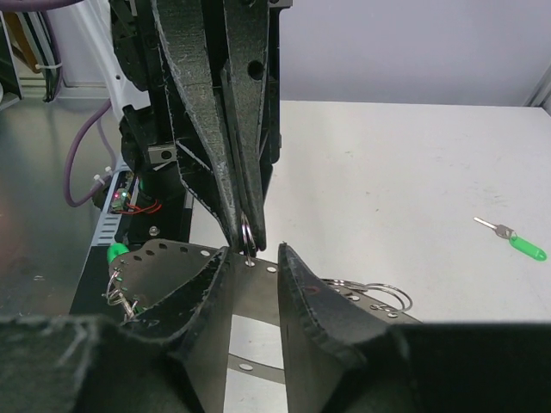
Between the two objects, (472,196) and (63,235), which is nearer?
(63,235)

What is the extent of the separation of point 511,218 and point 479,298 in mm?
168

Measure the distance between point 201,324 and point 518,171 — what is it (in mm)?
712

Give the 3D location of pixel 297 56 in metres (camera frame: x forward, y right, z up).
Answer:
(0.731, 0.042, 0.294)

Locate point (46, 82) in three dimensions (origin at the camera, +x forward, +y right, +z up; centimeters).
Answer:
(67.8, -43.3, 23.5)

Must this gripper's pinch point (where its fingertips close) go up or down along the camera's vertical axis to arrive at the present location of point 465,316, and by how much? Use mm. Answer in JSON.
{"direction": "down", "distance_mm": 111}

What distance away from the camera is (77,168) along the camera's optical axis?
570 mm

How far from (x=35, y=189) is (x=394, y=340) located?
0.619 m

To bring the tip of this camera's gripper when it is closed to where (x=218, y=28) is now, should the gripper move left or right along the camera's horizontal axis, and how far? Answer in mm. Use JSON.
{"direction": "left", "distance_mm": 19}

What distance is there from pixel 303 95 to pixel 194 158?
2.097 feet

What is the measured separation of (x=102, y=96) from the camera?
70.2 cm

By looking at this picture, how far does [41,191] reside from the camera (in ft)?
1.740

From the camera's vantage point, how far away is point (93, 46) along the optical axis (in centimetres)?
39.8

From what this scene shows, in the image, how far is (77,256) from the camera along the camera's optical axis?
46.1cm

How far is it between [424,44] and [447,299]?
50.7cm

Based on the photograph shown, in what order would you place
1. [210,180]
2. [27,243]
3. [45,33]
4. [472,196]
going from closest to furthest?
1. [210,180]
2. [27,243]
3. [472,196]
4. [45,33]

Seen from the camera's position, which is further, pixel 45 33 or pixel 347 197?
pixel 45 33

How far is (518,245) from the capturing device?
1.724ft

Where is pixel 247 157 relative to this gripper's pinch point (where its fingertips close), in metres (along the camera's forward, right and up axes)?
(0.013, -0.004, 0.040)

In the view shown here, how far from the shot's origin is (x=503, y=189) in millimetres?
606

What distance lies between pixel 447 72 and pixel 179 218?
61.9 cm

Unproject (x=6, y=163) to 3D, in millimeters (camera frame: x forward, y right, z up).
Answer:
(563, -424, 67)

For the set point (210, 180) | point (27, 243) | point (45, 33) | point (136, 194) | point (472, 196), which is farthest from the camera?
point (45, 33)

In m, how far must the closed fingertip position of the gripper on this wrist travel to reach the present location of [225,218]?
0.025

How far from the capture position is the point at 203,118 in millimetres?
164

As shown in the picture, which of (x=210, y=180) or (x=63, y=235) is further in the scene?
(x=63, y=235)

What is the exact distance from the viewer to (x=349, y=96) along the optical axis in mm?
801
